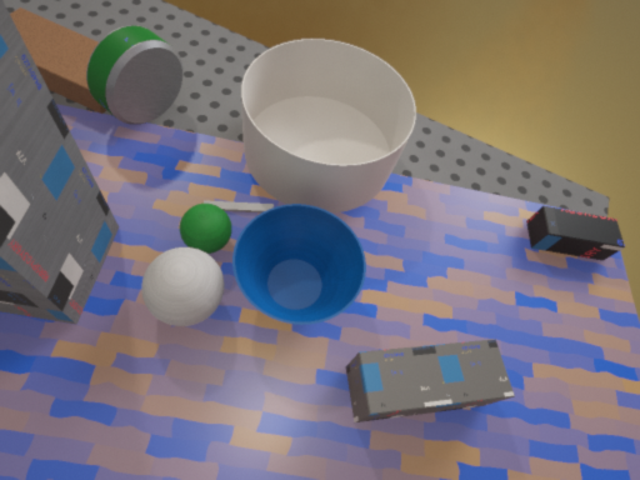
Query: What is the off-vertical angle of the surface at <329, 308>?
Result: 29°
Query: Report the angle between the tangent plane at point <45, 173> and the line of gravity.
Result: 0°
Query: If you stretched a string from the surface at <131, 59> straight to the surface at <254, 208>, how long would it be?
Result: 16.3 centimeters
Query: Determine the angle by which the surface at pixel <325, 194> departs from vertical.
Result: 1°
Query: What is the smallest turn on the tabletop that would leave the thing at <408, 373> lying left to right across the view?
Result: 7°
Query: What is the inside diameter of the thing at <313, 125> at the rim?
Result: 15.6 centimeters
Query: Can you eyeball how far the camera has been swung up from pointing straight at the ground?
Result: 31°
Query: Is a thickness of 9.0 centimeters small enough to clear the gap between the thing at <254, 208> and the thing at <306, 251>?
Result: No
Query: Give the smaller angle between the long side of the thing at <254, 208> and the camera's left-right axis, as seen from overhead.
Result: 2°
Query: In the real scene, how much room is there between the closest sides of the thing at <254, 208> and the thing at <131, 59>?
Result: 10.8 centimeters
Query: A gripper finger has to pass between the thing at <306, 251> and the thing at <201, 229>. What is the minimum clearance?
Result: 2.2 centimeters
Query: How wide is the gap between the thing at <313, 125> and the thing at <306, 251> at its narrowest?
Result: 2.5 centimeters
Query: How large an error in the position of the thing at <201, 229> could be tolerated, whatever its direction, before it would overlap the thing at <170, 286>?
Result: 0.7 centimeters
